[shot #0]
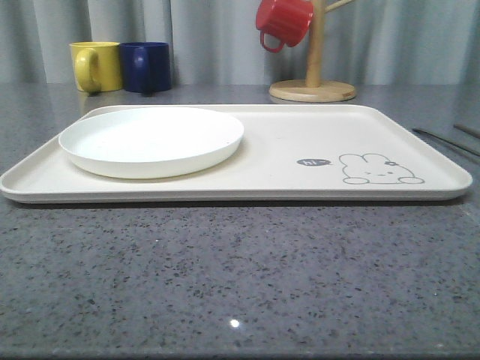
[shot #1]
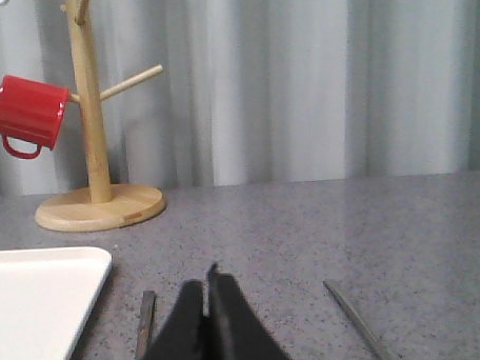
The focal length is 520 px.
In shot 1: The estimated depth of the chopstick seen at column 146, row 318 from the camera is 36.4 cm.
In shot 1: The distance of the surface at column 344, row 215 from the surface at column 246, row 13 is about 27.3 cm.
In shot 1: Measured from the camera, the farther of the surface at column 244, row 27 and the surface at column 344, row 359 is the surface at column 244, row 27.
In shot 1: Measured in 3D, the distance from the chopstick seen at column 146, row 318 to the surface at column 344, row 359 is 13.7 cm.
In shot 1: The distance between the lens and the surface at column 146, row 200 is 59.7 cm.
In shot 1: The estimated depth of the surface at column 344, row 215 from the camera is 56.1 cm.
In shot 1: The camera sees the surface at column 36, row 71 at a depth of 64.1 cm.
